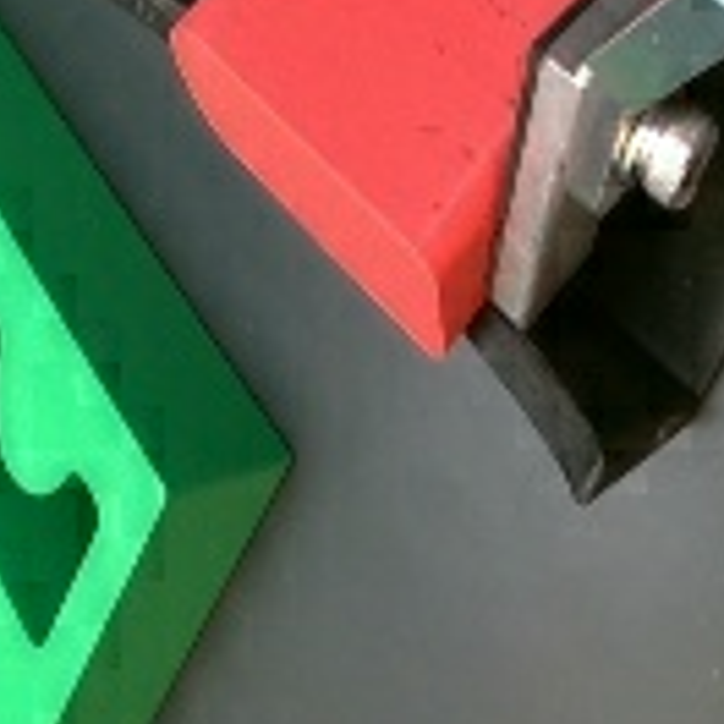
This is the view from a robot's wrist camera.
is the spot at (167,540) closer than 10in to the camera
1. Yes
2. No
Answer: 1
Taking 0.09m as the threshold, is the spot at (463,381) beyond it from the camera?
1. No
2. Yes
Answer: 2
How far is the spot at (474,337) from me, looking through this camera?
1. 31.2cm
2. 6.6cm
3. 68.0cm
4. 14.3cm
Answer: 4
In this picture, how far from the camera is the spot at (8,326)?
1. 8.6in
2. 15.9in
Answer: 1
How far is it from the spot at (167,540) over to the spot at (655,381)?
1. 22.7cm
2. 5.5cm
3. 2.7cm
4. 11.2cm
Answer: 4
